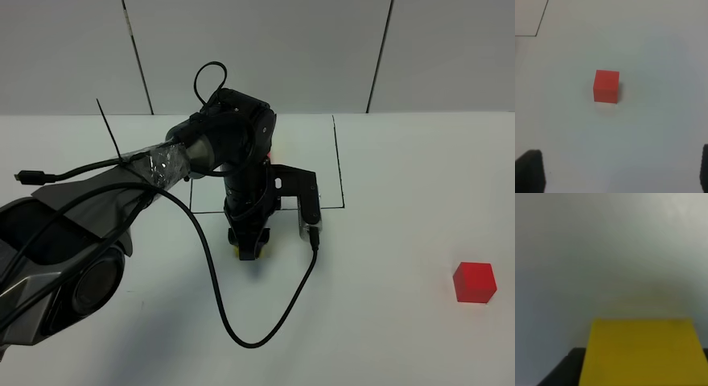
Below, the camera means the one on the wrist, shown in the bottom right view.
<question>Estimate how far the yellow block near (x=644, y=359) sits to the left or right of the gripper tips. (in centimetres) Format: JSON Count right as positive.</question>
<answer>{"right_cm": -0.2}</answer>
